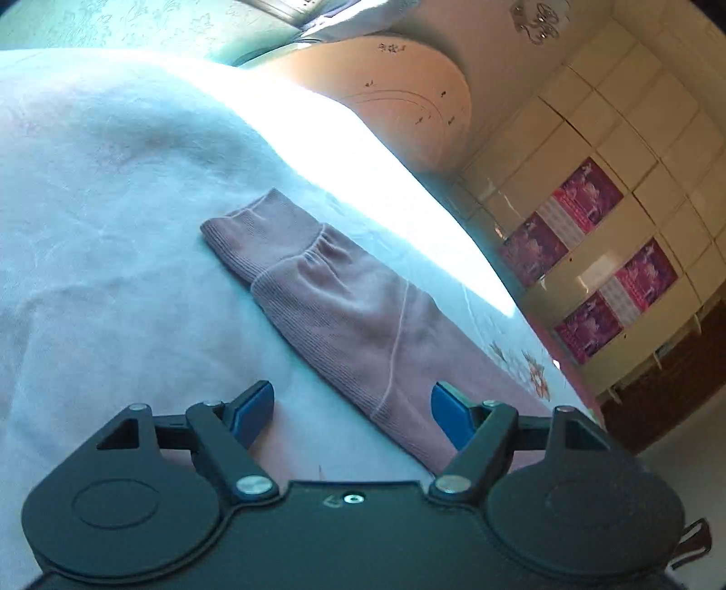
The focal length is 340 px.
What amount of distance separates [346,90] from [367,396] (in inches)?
37.74

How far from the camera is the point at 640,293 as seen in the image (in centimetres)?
184.5

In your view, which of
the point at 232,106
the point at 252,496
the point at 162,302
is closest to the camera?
the point at 252,496

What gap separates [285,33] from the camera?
603mm

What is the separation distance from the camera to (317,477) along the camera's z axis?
14.6 centimetres

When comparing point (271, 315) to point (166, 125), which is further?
point (166, 125)

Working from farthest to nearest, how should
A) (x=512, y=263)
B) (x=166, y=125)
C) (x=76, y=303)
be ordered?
(x=512, y=263) → (x=166, y=125) → (x=76, y=303)

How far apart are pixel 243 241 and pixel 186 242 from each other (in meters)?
0.036

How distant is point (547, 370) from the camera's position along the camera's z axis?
1.534 ft

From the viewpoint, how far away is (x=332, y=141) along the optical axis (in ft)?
1.422

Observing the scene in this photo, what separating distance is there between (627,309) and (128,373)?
9.166ft

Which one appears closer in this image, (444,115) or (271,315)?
(271,315)

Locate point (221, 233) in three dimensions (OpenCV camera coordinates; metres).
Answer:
(-0.081, -0.046, 0.191)

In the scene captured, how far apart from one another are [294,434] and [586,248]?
2.564 m

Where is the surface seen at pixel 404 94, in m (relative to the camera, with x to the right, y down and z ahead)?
(0.175, -0.762, 1.023)

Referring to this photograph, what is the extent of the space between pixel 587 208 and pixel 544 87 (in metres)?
0.951

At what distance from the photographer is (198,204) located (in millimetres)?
204

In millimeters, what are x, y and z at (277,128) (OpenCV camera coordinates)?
(-92, -211, 349)

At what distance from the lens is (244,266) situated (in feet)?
0.612

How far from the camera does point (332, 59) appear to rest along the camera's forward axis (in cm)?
70.7

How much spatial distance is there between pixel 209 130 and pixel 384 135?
1.097 metres

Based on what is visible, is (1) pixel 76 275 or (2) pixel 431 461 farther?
(2) pixel 431 461

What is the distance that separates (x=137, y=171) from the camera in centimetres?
17.7
